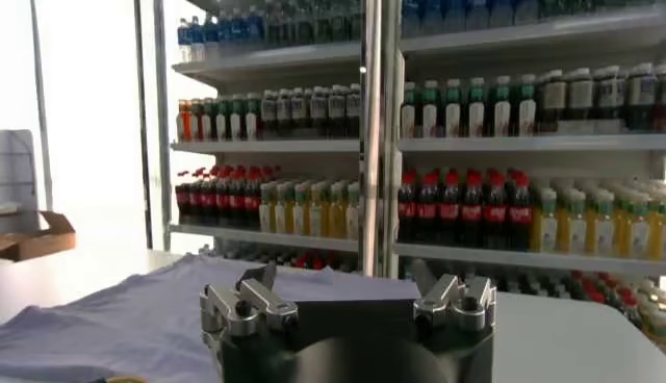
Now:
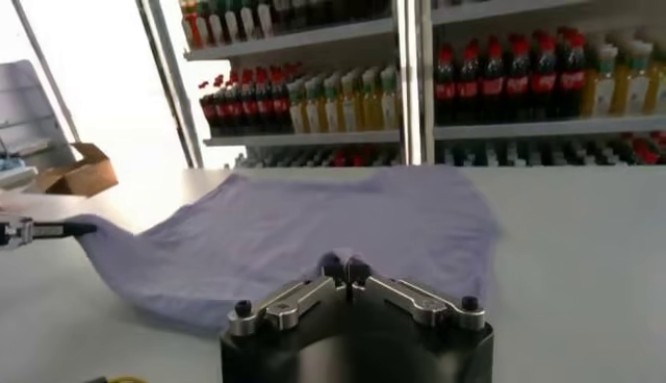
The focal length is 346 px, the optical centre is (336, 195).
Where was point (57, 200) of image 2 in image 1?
out of view
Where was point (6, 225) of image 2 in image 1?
out of view
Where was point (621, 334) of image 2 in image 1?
out of view
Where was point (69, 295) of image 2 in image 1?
out of view
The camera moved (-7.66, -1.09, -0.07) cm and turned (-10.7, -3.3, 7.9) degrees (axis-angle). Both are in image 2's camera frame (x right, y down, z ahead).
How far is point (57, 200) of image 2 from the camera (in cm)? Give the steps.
In image 1: out of view, so can't triangulate
Depth ≈ 85.3 cm
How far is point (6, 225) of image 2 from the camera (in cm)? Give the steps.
In image 1: out of view, so can't triangulate
Depth ≈ 42.4 cm
